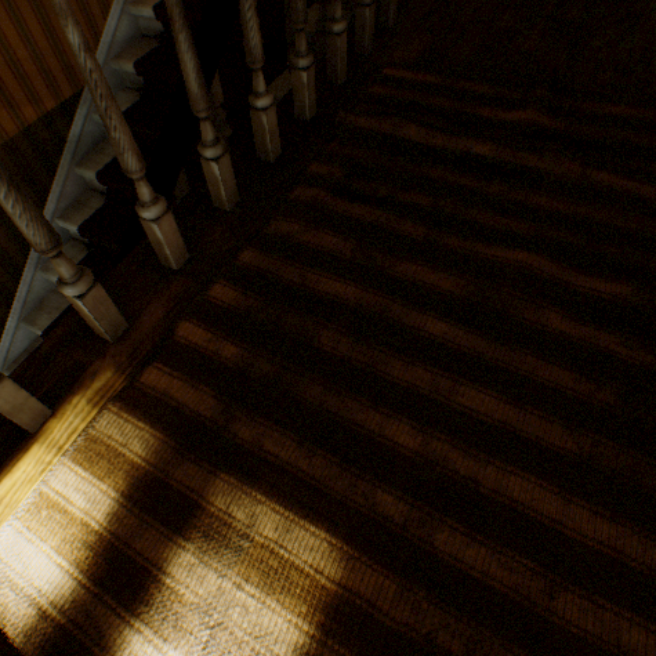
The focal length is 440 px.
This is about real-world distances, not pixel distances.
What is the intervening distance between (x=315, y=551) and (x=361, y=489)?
0.58 feet

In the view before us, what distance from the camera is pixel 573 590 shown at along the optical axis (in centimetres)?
102

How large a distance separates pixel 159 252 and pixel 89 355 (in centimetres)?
42

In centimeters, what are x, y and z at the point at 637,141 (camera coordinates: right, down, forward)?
(122, -75, 184)

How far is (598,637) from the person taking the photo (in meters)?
0.98

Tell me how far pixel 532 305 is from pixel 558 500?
558 mm

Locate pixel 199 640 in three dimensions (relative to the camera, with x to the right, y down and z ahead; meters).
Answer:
(-0.28, 0.66, 0.97)

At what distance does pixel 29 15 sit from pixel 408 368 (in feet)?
9.95

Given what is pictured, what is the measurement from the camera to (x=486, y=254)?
4.89ft

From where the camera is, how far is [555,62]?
2.23m

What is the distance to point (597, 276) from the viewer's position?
4.76 ft

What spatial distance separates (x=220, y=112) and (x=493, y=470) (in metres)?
1.69

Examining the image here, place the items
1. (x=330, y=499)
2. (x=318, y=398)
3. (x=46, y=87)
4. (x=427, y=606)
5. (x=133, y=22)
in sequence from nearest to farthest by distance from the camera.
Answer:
(x=427, y=606) → (x=330, y=499) → (x=318, y=398) → (x=46, y=87) → (x=133, y=22)

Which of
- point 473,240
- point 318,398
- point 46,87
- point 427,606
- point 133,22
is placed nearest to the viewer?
point 427,606

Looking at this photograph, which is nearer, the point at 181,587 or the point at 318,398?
the point at 181,587

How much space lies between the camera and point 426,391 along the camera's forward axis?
1.27 m

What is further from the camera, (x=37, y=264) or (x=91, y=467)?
(x=37, y=264)

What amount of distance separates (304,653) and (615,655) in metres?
0.61

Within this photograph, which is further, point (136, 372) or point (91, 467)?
point (136, 372)

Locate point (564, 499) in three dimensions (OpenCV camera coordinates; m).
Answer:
(0.54, 0.39, 1.12)

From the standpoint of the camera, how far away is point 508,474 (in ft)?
3.77

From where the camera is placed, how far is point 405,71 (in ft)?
7.23

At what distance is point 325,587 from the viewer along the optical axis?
1020 mm
